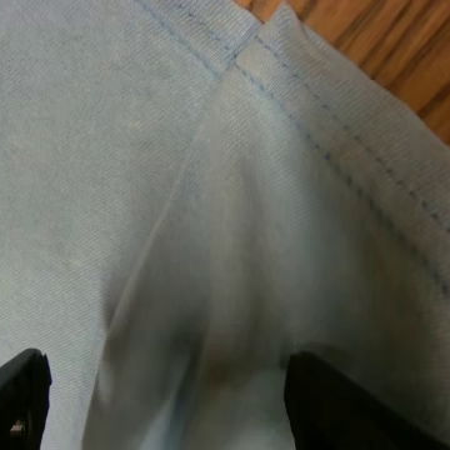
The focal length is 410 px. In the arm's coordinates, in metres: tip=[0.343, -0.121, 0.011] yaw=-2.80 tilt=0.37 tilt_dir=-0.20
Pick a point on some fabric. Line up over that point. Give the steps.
Fabric: pixel (113, 183)
Going straight down, the gripper lands at: (188, 333)
Gap right in the image ≈ -0.023 m
Gap up in the image ≈ 0.041 m
Image right, in the arm's axes = (cos(yaw), sin(yaw)) = (cos(-2.80), sin(-2.80)) = (-0.942, -0.335)
Image up, in the arm's axes = (-sin(yaw), cos(yaw)) = (0.335, -0.942)
Move = gap right × image right + gap up × image up = -0.023 × (-0.942, -0.335) + 0.041 × (0.335, -0.942) = (0.035, -0.031) m
Target = tip + move = (0.343, -0.121) + (0.035, -0.031) = (0.378, -0.152) m
Distance to move = √(0.035² + (-0.031)²) = 0.047 m
Lined up before moving (within 0.02 m)? 0.047 ≥ 0.02, so no
